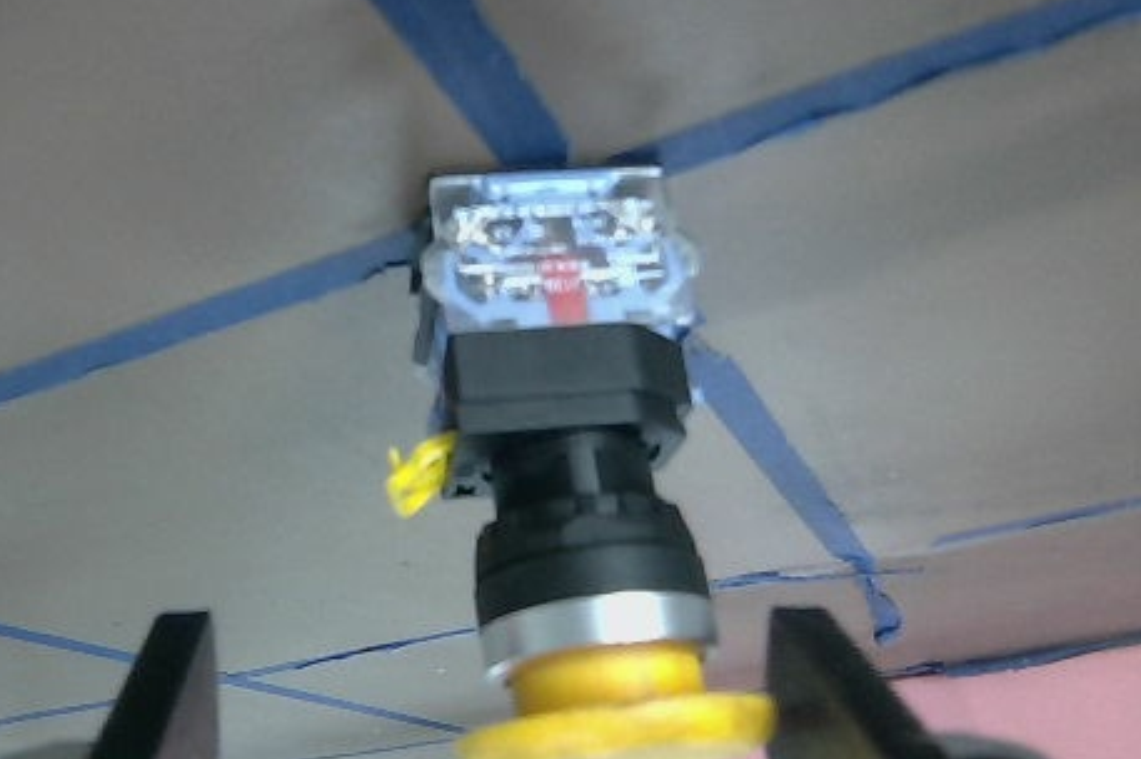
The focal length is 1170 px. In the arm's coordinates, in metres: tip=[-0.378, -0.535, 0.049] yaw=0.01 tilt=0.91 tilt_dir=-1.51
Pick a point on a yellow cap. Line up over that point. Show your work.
Yellow cap: at (612, 720)
Spot straight below the gripper: (453, 274)
Gap right in the image ≈ 0.010 m
Gap up in the image ≈ 0.031 m, after correcting for the viewing angle (in raw pixels, the point is below the landing spot)
Image right, in the arm's axes = (cos(yaw), sin(yaw)) = (cos(0.01), sin(0.01)) = (1.000, 0.010)
Image up, in the arm's axes = (-sin(yaw), cos(yaw)) = (-0.010, 1.000)
Move = gap right × image right + gap up × image up = 0.010 × (1.000, 0.010) + 0.031 × (-0.010, 1.000) = (0.010, 0.031) m
New position = tip + move = (-0.378, -0.535) + (0.010, 0.031) = (-0.368, -0.504) m
Length of the move = √(0.010² + 0.031²) = 0.033 m
Lined up to begin with (within 0.02 m)? 0.033 ≥ 0.02, so no
